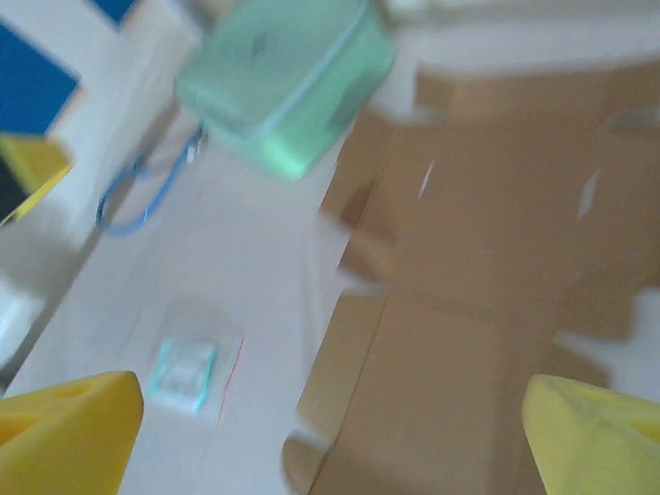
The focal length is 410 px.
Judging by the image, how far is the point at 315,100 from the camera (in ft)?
1.516

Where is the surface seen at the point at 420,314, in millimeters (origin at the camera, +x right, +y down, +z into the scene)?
(83, 60, 365)

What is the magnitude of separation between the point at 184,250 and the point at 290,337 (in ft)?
0.754

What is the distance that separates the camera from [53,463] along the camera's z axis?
6.7 centimetres

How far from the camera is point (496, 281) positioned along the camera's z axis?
345 mm

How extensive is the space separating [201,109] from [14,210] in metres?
0.336

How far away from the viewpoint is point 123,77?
0.707 metres

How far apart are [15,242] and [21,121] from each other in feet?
0.624

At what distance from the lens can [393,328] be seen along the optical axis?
0.372m

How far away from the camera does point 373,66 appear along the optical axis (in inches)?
19.53

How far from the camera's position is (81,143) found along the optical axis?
27.04 inches

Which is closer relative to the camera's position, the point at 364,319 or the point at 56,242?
the point at 364,319

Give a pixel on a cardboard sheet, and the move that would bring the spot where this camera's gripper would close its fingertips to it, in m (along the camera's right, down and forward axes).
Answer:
[494,257], offset (0.145, -0.025, 0.261)

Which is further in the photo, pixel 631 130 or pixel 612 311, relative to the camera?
pixel 631 130

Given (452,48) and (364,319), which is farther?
(452,48)

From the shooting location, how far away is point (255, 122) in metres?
0.445

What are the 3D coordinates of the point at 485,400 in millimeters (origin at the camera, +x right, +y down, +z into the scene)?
(122, 119, 313)

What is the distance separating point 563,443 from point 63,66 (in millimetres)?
792
